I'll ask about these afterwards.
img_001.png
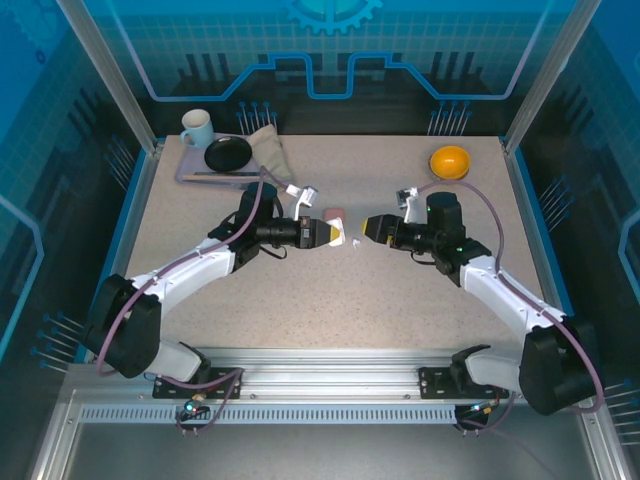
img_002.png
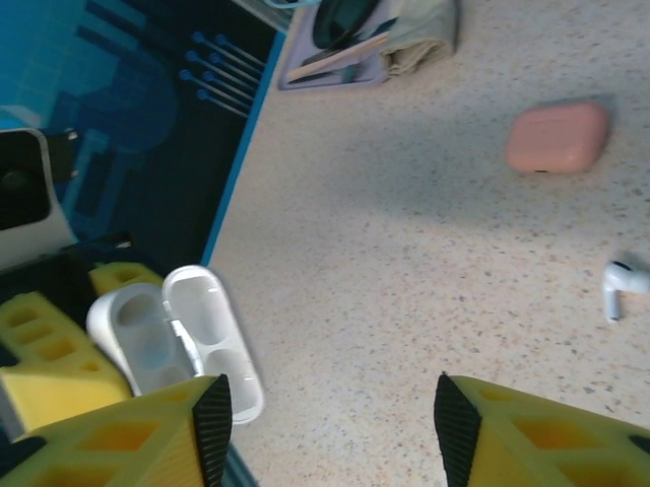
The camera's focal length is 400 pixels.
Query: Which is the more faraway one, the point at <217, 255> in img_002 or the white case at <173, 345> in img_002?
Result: point at <217, 255> in img_002
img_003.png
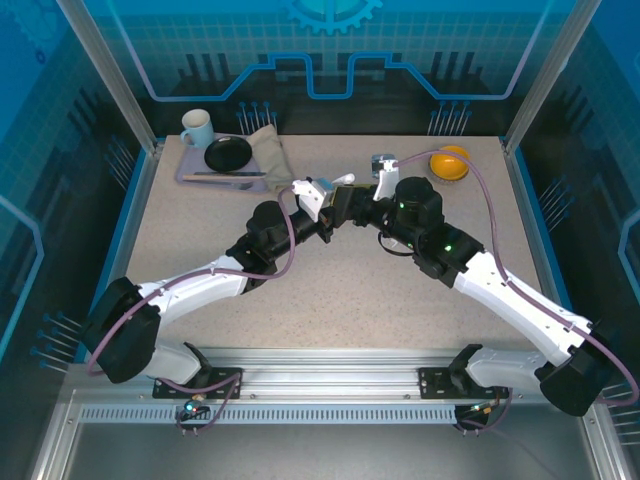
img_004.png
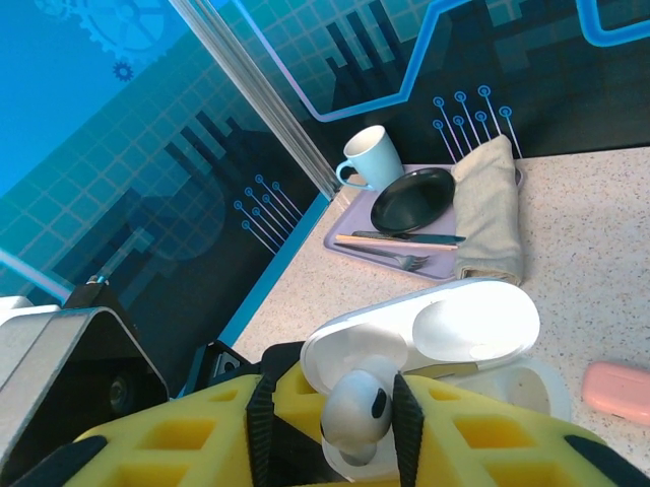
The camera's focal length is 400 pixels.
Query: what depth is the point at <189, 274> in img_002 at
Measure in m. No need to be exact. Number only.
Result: 0.14
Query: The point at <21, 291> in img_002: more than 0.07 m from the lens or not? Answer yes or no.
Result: Yes.
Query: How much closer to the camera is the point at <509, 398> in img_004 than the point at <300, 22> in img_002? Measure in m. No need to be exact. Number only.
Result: 0.58
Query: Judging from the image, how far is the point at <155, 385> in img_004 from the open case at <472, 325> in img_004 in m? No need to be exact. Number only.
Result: 0.08
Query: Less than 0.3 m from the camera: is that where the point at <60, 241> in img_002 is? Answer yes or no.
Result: Yes.
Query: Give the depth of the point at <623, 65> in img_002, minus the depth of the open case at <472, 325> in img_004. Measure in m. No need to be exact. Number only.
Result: 0.15
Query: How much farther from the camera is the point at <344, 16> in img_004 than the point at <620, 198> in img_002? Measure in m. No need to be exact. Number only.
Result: 0.36
